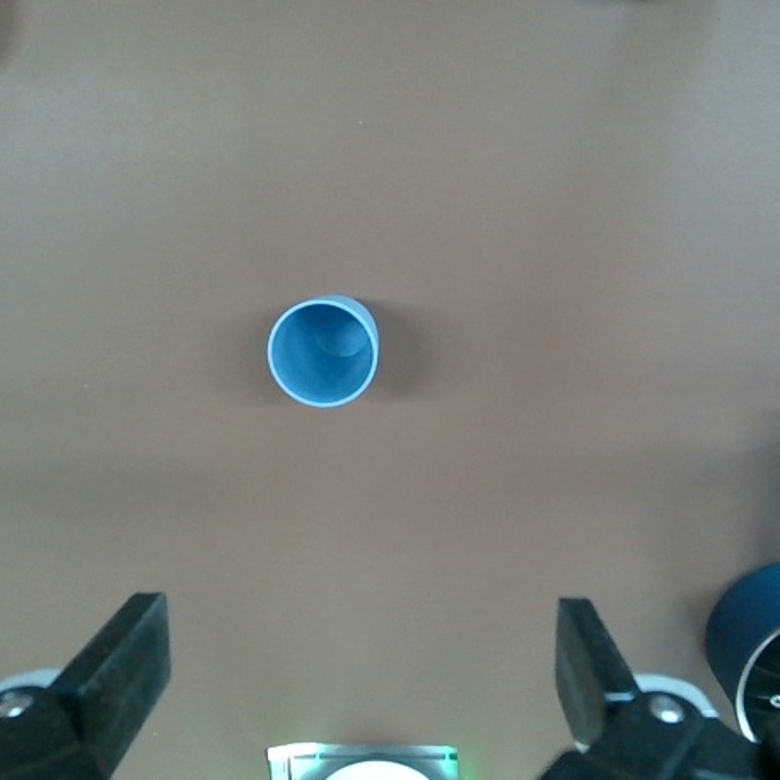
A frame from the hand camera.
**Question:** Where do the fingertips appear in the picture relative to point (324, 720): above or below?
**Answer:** The fingertips appear above point (324, 720) in the picture.

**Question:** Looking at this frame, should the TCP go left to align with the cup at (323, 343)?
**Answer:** Yep

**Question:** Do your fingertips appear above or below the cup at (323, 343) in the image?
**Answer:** In the image, the fingertips are below the cup at (323, 343).

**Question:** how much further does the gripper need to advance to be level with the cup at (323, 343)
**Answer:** Something like 0.423 m.

